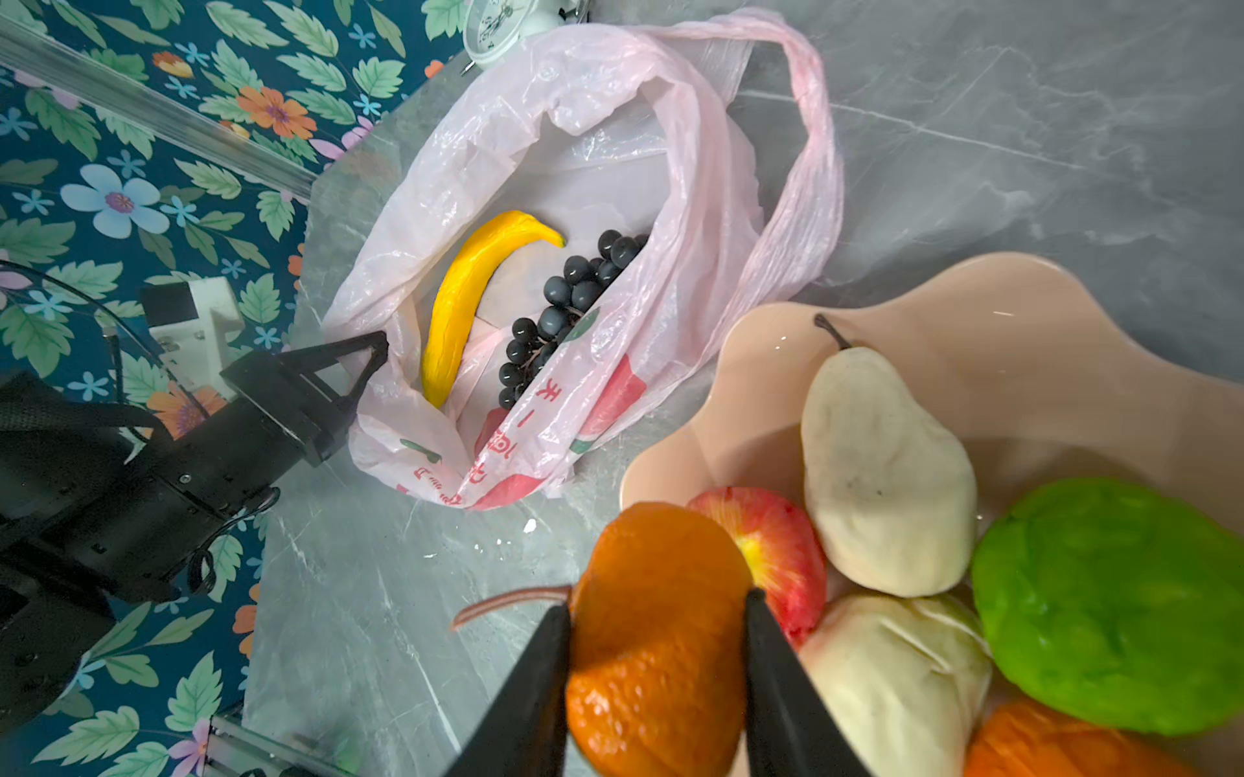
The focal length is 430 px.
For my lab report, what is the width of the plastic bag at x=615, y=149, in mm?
Approximately 204 mm
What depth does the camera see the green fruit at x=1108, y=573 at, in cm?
Approximately 11.9 cm
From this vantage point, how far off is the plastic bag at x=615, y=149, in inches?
Approximately 13.6 in
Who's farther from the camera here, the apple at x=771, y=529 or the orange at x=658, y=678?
The apple
